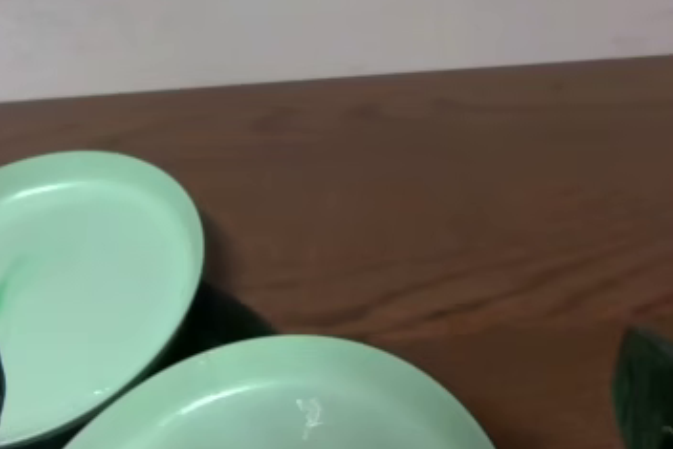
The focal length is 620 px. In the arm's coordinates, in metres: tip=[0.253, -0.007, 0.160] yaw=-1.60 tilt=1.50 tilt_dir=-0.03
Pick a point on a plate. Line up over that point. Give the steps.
Plate: at (54, 255)
Going straight down, the gripper lands: below the picture
Offset right in the picture ≈ -0.152 m
Offset up in the picture ≈ 0.221 m
Picture right, in the arm's axes = (cos(yaw), sin(yaw)) = (cos(-1.60), sin(-1.60)) = (-0.029, -1.000)
Picture up, in the arm's axes = (-sin(yaw), cos(yaw)) = (1.000, -0.029)
Move = offset right × picture right + offset up × picture up = -0.152 × (-0.029, -1.000) + 0.221 × (1.000, -0.029) = (0.225, 0.146) m
New position = tip + move = (0.253, -0.007) + (0.225, 0.146) = (0.478, 0.139) m
Distance to move = √(0.225² + 0.146²) = 0.268 m
Lined up before the move (within 0.02 m)? 0.268 ≥ 0.02, so no
